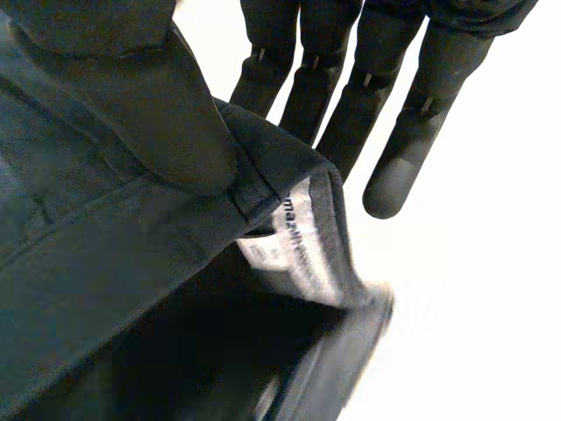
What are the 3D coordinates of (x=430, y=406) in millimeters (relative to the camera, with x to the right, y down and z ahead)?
(263, 342, 587)

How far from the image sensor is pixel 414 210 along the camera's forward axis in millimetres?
628

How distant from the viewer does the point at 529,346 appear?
554 mm

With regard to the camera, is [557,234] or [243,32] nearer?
[557,234]

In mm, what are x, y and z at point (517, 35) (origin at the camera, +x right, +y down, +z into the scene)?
(426, -305, 607)

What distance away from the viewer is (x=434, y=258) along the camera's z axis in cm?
61.0

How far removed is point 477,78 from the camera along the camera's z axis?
2.031 ft

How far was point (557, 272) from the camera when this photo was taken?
21.79 inches

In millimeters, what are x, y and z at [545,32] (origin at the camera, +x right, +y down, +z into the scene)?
(465, -305, 594)

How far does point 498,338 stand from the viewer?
56.8 cm

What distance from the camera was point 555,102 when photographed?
57.9cm

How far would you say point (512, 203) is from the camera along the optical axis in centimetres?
58.2

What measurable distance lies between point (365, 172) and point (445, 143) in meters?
0.150

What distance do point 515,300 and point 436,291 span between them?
121 mm

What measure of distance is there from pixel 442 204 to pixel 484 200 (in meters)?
0.068

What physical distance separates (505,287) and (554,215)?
14.2 cm

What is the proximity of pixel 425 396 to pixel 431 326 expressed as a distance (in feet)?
0.393

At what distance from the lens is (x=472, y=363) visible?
57.5 centimetres

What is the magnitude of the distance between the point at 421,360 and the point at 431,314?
0.082 metres

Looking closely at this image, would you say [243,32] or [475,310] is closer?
[475,310]

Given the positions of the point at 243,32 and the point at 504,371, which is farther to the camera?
the point at 243,32
